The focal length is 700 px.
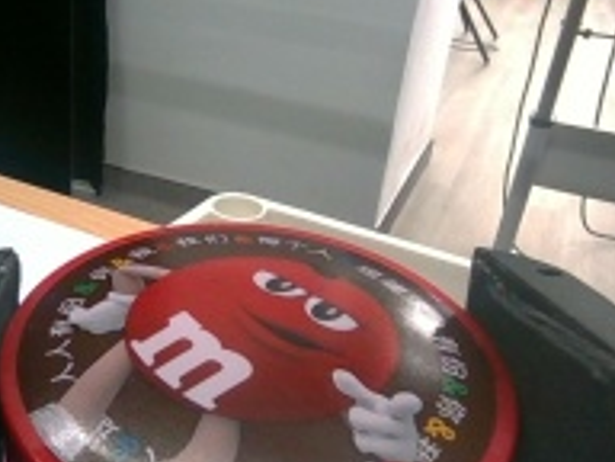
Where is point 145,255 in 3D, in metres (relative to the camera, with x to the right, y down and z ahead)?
(-0.021, 0.003, 0.090)

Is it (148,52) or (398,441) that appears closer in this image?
(398,441)

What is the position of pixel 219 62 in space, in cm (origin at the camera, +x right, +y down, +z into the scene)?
(-21.6, -40.3, 167.5)

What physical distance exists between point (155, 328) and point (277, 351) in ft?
0.04

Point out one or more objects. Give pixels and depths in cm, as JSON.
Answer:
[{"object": "red-lidded candy jar", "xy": [257, 418], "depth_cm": 6.7}]

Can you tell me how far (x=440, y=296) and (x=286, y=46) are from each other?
1.58m

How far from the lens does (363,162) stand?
1.67 metres

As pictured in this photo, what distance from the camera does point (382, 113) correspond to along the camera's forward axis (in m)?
1.62

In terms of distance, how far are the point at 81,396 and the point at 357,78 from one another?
1.58m

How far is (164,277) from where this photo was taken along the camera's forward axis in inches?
3.34

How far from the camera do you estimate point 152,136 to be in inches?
71.63

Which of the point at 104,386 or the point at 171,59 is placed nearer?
the point at 104,386

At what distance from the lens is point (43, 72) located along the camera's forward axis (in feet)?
3.97

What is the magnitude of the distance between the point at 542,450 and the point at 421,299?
22 millimetres

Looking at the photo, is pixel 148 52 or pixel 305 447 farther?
pixel 148 52

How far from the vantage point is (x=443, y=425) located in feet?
0.24

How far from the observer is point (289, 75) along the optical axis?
1637 mm

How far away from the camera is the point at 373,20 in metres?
1.54
